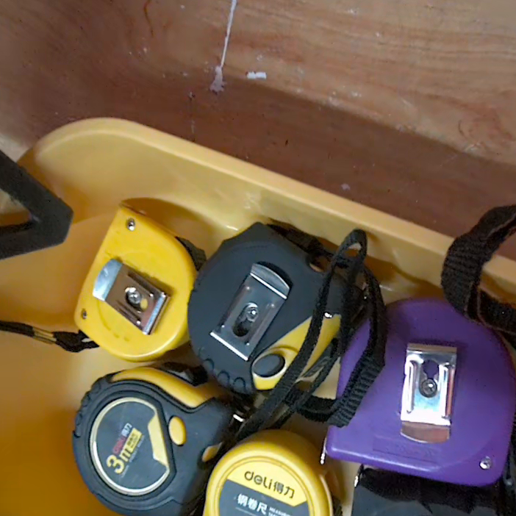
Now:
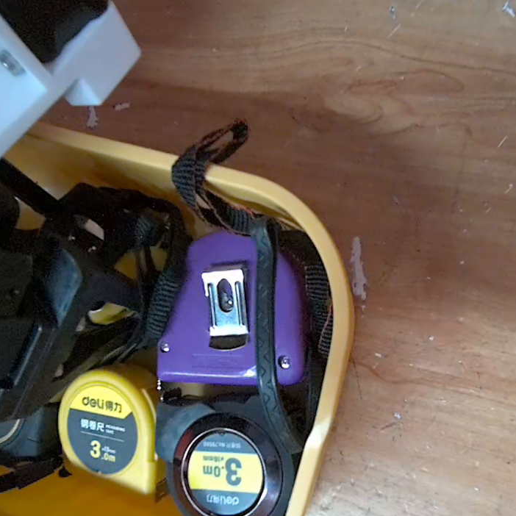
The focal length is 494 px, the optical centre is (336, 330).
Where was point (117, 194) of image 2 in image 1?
moved
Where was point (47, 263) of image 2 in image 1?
moved
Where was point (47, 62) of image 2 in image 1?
moved
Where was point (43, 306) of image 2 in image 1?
moved
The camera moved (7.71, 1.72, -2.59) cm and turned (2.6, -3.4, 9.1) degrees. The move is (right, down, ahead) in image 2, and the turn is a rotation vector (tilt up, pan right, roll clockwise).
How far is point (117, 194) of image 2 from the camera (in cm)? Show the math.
Same point in image 1: it moved, so can't triangulate
Estimated depth ≈ 20.6 cm
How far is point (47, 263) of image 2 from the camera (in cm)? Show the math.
Same point in image 1: it moved, so can't triangulate
Estimated depth ≈ 17.4 cm
